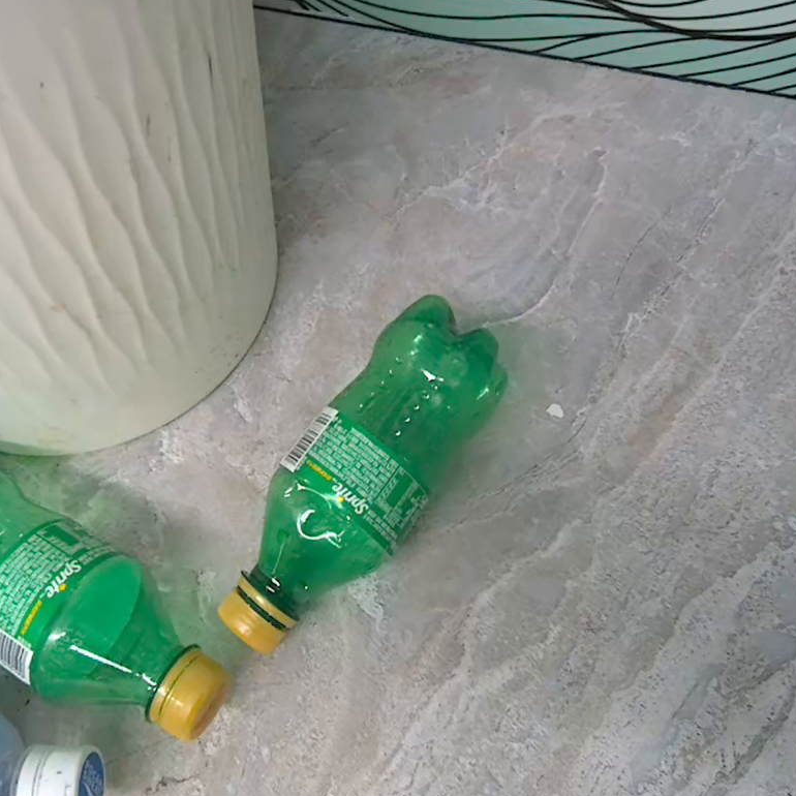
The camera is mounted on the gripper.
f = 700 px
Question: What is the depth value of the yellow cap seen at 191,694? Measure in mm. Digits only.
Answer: 262

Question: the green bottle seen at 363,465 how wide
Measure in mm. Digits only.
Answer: 57

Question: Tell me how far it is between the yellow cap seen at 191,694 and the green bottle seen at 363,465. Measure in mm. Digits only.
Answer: 105

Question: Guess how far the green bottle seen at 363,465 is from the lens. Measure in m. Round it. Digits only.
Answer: 0.28

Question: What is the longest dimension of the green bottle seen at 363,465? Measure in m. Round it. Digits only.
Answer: 0.16

